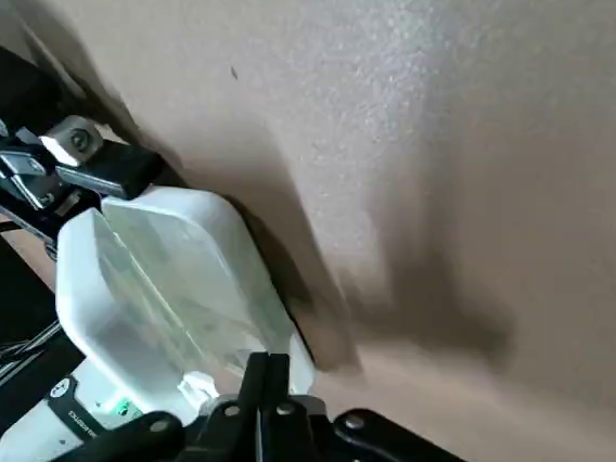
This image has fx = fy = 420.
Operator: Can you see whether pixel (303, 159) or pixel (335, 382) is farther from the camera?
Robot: pixel (335, 382)
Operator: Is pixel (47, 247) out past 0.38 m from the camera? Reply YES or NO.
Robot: NO
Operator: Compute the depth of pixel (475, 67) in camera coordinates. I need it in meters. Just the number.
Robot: 0.066
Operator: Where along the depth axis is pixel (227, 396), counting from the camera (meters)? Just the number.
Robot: 0.123
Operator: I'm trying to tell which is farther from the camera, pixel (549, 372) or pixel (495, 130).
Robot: pixel (549, 372)
